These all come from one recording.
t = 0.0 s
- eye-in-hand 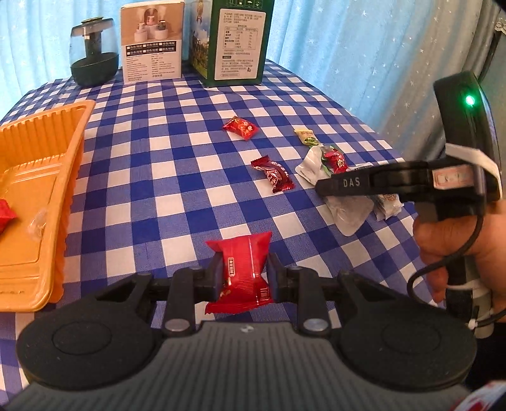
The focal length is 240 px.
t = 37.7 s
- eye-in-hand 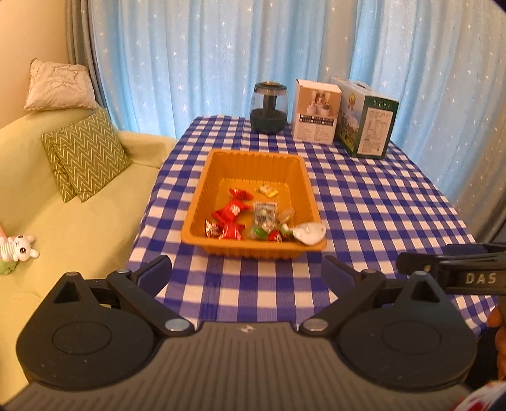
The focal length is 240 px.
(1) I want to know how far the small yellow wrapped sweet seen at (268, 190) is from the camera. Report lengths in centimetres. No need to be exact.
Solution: 51 centimeters.
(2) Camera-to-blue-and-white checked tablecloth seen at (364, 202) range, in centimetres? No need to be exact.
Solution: 51 centimeters.
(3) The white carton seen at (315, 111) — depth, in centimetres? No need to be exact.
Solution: 67 centimeters.
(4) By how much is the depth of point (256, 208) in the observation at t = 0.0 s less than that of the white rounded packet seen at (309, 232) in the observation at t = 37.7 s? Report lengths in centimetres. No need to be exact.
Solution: 10 centimeters.
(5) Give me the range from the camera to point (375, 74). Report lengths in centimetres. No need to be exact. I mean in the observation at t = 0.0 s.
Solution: 75 centimeters.
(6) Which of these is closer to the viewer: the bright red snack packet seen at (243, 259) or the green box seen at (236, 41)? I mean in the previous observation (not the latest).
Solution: The bright red snack packet.
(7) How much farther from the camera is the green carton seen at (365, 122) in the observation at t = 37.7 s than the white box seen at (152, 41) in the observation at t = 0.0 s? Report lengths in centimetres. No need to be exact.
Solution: 21 centimeters.
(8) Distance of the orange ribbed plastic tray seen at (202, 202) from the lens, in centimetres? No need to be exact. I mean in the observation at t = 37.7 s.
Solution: 42 centimeters.
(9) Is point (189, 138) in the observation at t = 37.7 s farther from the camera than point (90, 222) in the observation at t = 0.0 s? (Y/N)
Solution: Y.
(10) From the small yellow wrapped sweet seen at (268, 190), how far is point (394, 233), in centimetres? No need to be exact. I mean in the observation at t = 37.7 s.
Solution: 30 centimeters.
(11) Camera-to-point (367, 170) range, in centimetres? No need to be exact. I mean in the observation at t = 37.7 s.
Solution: 62 centimeters.
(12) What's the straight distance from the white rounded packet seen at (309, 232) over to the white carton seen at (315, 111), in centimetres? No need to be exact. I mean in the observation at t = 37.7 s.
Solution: 47 centimeters.
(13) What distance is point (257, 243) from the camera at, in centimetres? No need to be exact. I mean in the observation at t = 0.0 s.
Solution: 15 centimeters.
